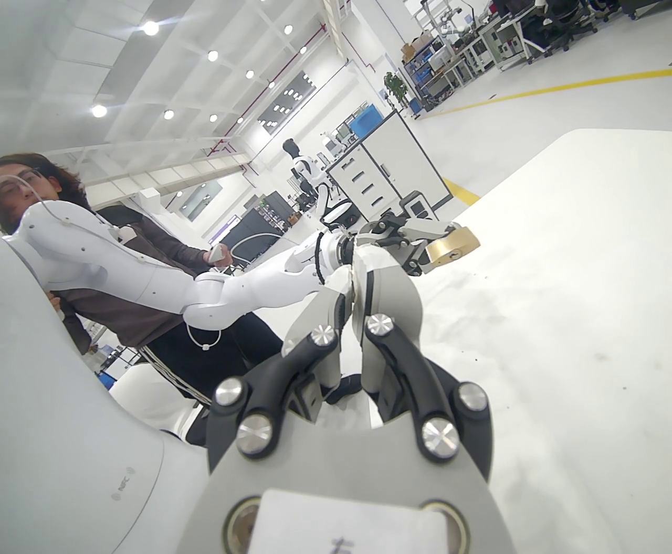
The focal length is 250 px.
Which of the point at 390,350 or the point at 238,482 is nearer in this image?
the point at 238,482

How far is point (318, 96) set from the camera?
575.9 centimetres

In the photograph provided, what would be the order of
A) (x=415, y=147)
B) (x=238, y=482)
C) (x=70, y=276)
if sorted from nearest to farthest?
(x=238, y=482) → (x=70, y=276) → (x=415, y=147)

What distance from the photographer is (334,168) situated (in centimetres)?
198.9

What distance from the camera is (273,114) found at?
19.226 feet

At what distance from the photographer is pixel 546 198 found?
41.0cm

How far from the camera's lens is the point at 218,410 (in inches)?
2.56

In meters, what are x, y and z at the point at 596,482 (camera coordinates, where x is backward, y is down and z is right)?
(-0.163, 0.165, 0.192)

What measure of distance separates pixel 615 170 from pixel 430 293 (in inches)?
12.73

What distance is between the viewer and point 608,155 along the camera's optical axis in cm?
36.8

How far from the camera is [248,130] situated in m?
5.89

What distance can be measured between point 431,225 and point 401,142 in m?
1.92

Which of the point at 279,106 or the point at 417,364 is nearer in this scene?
the point at 417,364

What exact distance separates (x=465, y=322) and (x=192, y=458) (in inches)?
18.02

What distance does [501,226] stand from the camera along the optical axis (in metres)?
0.44

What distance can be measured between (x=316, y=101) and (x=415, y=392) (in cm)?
689.2

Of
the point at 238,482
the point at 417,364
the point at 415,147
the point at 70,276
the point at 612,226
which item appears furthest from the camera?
the point at 415,147

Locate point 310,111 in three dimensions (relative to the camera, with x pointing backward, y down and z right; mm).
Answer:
(-5820, -3558, -669)

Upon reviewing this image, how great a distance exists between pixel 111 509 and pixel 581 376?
0.53 meters

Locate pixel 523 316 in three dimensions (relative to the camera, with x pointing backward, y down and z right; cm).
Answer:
(-30.2, 6.6, 22.5)

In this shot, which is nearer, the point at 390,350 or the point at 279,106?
the point at 390,350

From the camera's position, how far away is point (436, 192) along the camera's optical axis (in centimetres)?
202.6

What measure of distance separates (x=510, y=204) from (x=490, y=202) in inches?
2.21
